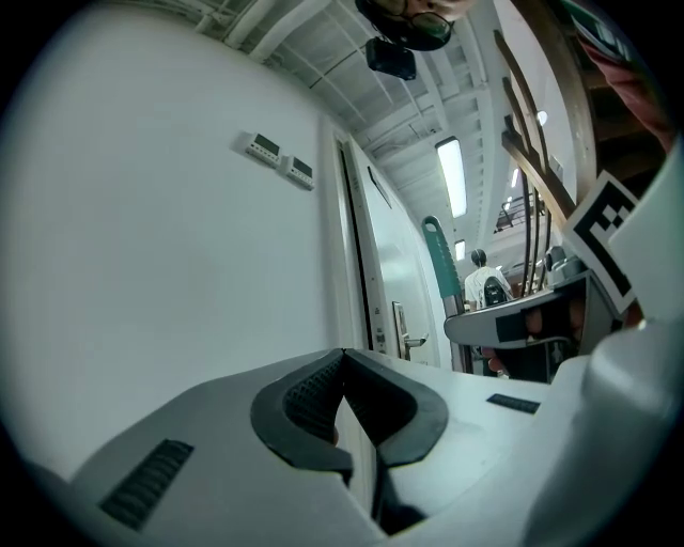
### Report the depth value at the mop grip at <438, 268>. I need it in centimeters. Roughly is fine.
16 centimeters.

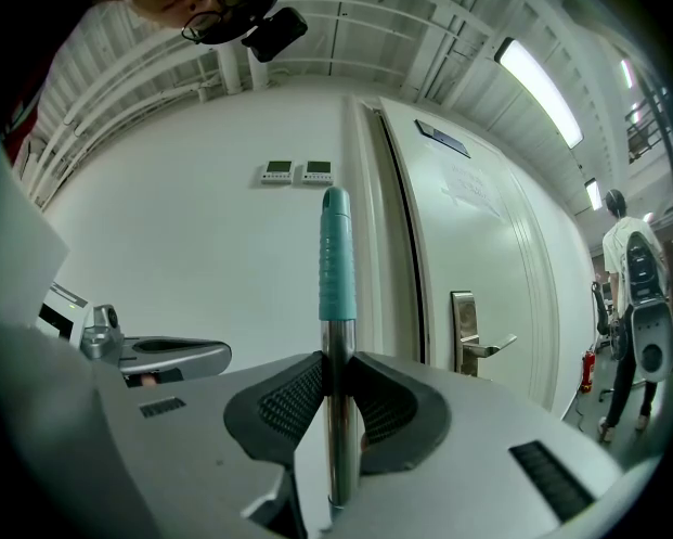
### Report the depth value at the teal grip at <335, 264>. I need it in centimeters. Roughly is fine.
11 centimeters.

